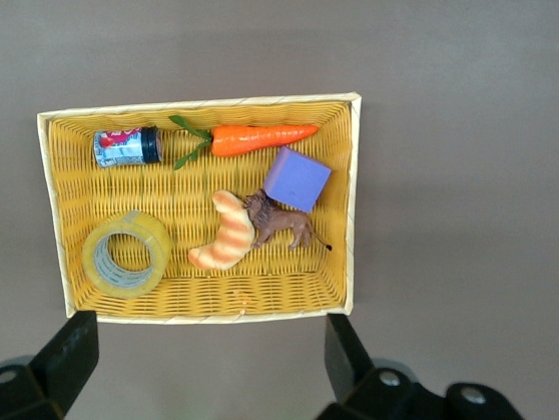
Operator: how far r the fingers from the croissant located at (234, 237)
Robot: about 14.1 inches
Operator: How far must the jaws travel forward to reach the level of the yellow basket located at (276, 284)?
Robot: about 14.8 inches
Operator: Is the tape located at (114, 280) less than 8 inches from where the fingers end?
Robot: no
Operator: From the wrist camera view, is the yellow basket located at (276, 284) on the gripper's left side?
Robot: no
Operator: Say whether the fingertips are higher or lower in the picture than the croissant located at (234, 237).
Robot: lower
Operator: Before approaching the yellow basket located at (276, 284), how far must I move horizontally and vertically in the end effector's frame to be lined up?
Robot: right: 2.6 inches, down: 5.2 inches
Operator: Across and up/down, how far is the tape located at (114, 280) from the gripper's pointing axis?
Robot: left: 6.3 inches, down: 4.7 inches
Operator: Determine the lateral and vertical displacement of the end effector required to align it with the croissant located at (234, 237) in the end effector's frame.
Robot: right: 0.2 inches, down: 2.2 inches
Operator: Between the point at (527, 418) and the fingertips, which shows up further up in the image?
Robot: the fingertips
